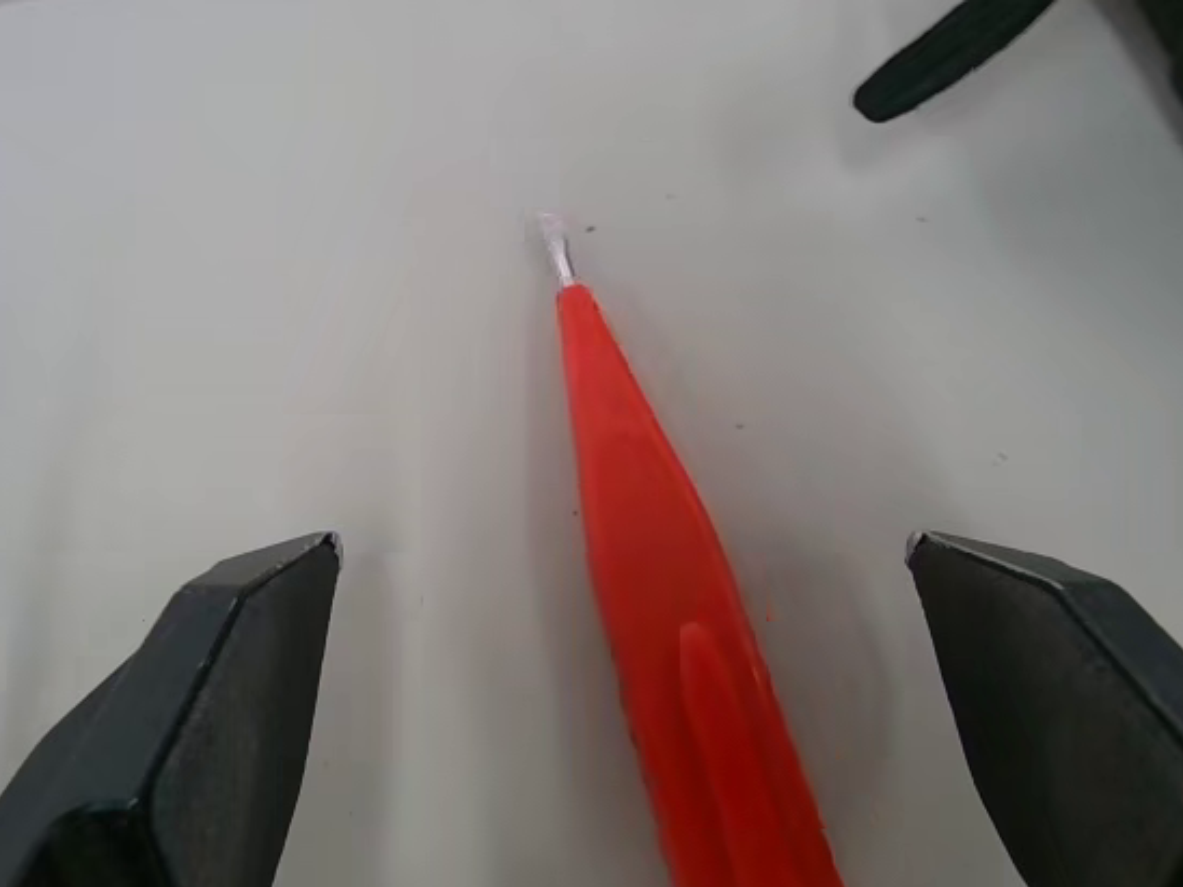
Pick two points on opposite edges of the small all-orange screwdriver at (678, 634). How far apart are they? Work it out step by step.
Real size ≈ 1.7 cm
Edges: (612, 658), (746, 610)
Size in the image = √((746 - 612)² + (658 - 610)²) = 142 px
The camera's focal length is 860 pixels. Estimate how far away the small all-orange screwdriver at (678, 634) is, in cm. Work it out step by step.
Distance = focal length · real size / size in the image = 860 · 1.7 / 142 = 10.3 cm
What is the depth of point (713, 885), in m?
0.091
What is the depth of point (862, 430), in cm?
12.1
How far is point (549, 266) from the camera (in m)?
0.140
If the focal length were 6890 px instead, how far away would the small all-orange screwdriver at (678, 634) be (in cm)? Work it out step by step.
Distance = focal length · real size / size in the image = 6890 · 1.7 / 142 = 82.5 cm
